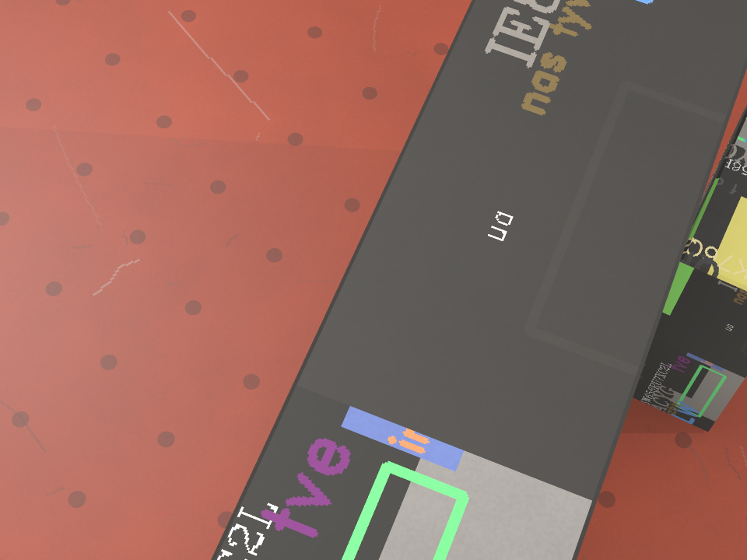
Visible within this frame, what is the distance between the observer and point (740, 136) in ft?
1.218

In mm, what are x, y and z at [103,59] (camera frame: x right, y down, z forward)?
(-87, -71, 473)

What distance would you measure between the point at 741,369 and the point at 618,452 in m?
0.051

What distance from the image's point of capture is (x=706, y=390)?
1.319 feet

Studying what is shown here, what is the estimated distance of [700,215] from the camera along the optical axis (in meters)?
0.361

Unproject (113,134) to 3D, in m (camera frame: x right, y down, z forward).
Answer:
(-0.082, -0.046, 0.460)

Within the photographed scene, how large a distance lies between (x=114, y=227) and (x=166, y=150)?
0.031m

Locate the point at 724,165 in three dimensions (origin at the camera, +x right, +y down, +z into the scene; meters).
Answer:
(0.088, -0.029, 0.367)

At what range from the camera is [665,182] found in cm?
27.5

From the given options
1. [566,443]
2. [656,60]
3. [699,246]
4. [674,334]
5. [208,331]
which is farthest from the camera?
[208,331]

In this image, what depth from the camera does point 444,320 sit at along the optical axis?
260 mm

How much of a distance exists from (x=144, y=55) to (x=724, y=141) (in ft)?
0.619

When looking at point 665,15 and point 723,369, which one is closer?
point 665,15

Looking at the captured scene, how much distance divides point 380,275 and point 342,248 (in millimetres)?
183

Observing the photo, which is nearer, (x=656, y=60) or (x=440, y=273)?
(x=440, y=273)

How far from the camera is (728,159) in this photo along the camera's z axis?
36.8 centimetres

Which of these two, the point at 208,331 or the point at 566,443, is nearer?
the point at 566,443

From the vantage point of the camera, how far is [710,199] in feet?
1.189

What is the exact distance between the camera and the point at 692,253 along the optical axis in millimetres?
355

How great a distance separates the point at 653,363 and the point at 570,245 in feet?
0.476

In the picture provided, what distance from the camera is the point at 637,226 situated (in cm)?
27.0

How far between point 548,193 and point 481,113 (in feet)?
0.069

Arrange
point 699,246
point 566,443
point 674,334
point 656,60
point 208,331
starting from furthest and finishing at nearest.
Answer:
1. point 208,331
2. point 674,334
3. point 699,246
4. point 656,60
5. point 566,443
